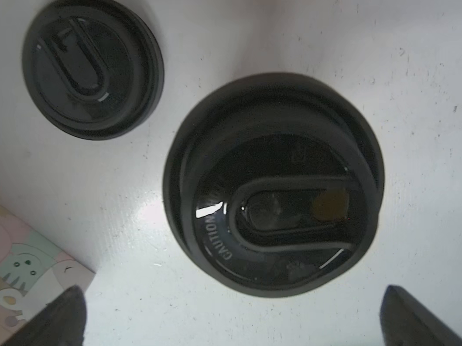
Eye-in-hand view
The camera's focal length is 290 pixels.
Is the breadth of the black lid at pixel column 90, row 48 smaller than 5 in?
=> Yes.
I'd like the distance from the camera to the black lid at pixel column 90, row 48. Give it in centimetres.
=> Roughly 18 cm.
